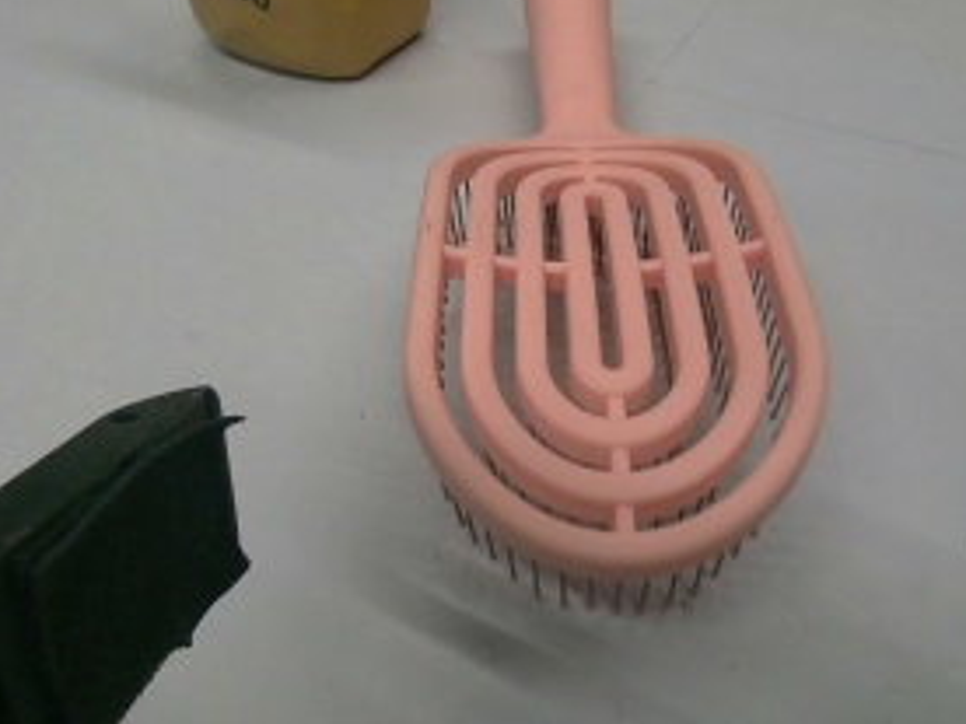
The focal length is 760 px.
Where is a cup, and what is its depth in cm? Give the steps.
Location: (306, 15)
Edges: (201, 26), (421, 26)
Size in pixels = 421 - 201 = 220 px
Actual size: about 7.5 cm
Depth = focal length * actual size / size in pixels = 760 * 7.5 / 220 = 25.9 cm
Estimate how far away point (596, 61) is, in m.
0.212
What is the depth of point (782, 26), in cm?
28.5
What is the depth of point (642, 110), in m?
0.246
